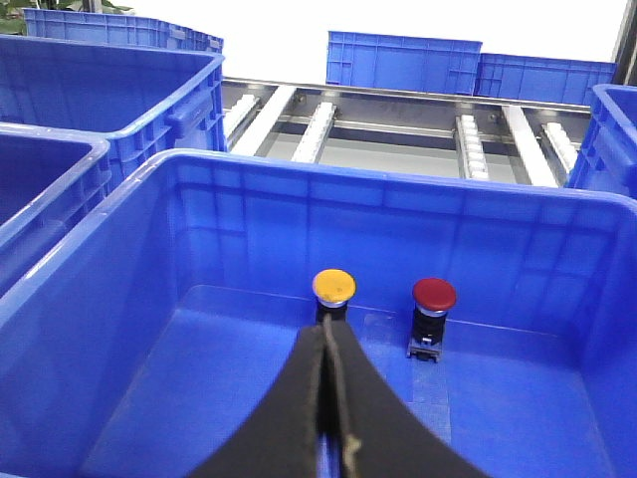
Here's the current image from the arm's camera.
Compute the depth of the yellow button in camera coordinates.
422 millimetres or so.
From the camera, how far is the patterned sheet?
This photo doesn't show any patterned sheet.
